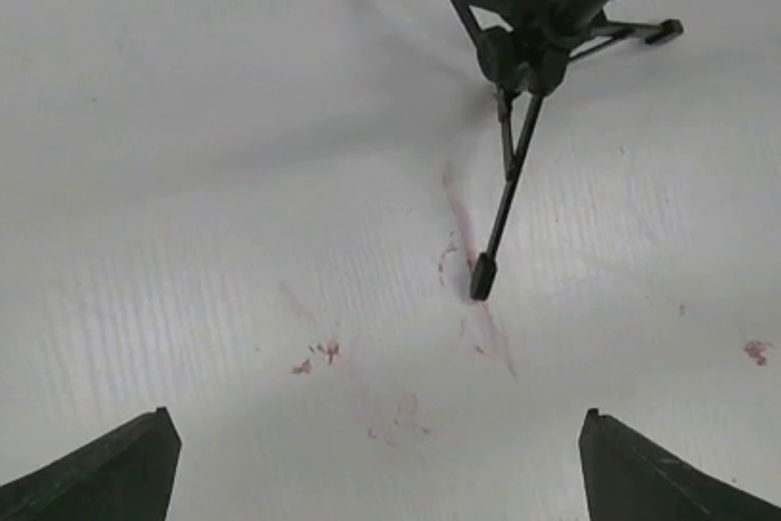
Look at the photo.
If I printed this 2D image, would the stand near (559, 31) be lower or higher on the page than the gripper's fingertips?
higher
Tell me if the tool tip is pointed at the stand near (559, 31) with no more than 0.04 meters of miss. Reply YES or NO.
NO
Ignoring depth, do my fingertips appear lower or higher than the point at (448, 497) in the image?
higher
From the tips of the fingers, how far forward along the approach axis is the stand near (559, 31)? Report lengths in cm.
19.8
